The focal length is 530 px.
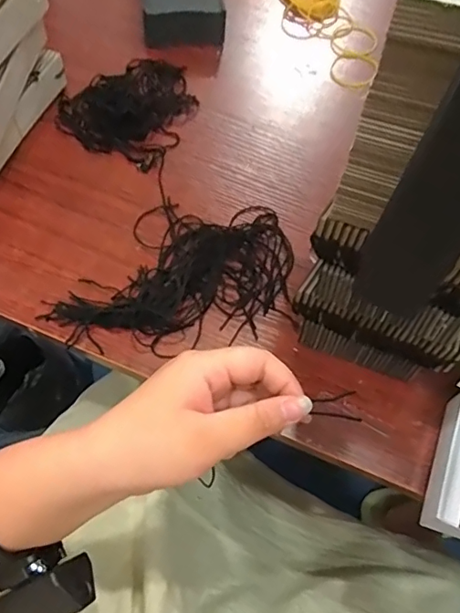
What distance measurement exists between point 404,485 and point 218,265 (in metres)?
0.218

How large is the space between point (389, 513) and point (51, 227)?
2.733 feet

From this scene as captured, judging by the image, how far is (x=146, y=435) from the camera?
256 millimetres

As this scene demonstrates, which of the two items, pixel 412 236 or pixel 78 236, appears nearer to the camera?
pixel 412 236

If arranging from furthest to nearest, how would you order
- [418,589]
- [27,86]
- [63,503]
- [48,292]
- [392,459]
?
[418,589] → [27,86] → [48,292] → [392,459] → [63,503]

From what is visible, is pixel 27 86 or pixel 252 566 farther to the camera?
pixel 252 566

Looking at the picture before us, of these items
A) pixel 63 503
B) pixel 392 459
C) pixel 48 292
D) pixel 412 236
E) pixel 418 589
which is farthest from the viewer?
pixel 418 589

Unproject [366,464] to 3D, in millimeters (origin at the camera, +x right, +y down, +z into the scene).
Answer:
(97, 113, 363)

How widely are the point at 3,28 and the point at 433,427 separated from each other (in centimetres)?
43.4

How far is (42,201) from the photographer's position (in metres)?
0.463

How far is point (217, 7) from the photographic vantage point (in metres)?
0.543

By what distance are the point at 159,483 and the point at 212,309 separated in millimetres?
183

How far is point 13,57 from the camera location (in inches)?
17.52

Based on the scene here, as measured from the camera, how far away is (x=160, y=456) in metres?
0.256

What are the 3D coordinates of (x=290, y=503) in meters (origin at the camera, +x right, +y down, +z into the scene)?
(0.079, 0.256, 0.653)

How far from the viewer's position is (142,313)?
1.300ft

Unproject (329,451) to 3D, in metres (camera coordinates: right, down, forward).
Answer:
(0.071, 0.104, 0.368)

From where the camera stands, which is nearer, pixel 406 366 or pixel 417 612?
pixel 406 366

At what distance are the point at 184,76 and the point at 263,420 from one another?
0.390 metres

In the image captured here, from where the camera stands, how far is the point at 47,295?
0.414m

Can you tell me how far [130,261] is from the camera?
17.18 inches

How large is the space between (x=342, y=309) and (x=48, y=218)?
264 millimetres

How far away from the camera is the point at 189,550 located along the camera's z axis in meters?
0.466
